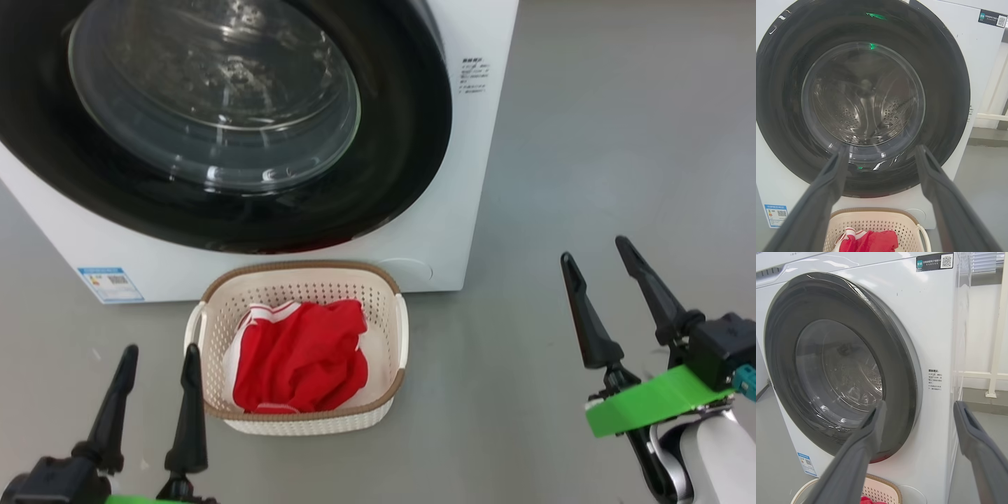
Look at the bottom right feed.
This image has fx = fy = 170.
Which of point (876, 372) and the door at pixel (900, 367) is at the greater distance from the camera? point (876, 372)
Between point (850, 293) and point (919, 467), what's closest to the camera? point (850, 293)
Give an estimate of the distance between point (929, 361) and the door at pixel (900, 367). 6.6 cm
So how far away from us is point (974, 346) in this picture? 108.7 cm
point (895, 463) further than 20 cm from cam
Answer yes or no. yes
